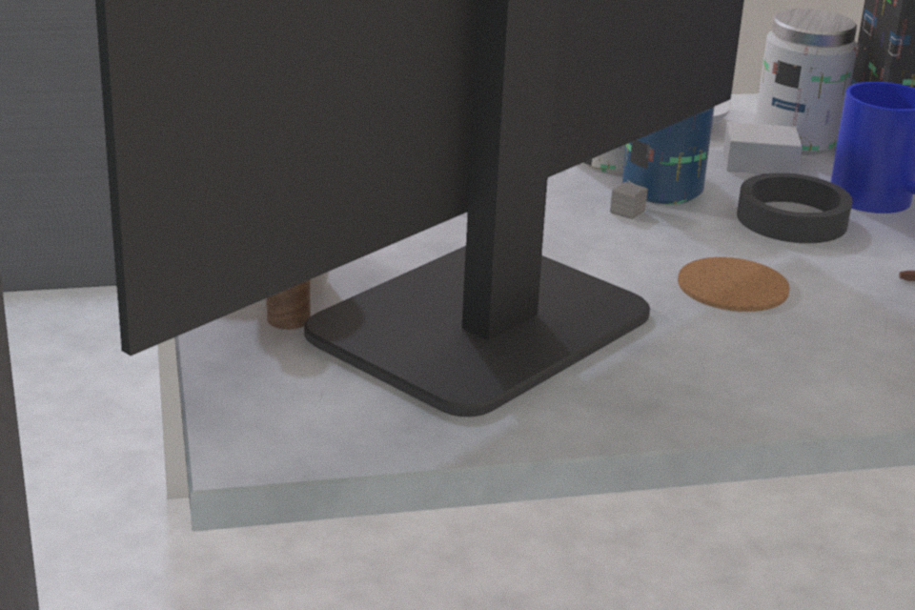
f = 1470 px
Less than 92 cm from the camera: is that where the cube at column 628, row 200 is? Return a boolean. Answer: False
Find the depth of point column 482, row 364. Answer: 100.2 cm.
Estimate the distance between the camera and the coaster at column 733, row 284. Answer: 113.9 cm.
